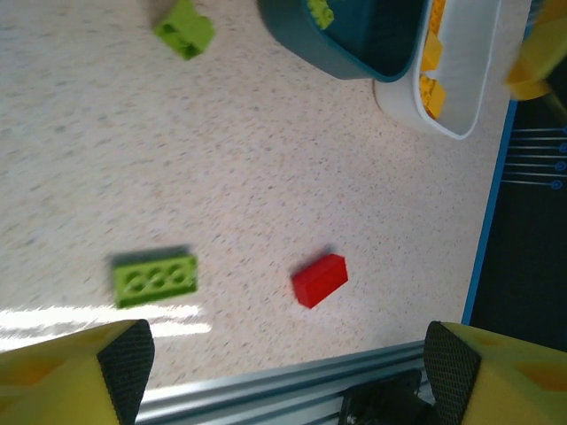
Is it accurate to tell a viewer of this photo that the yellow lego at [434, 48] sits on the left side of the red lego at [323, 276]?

no

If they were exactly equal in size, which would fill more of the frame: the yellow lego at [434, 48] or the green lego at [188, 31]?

the green lego

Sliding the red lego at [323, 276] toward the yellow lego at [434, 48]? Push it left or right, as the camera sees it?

right

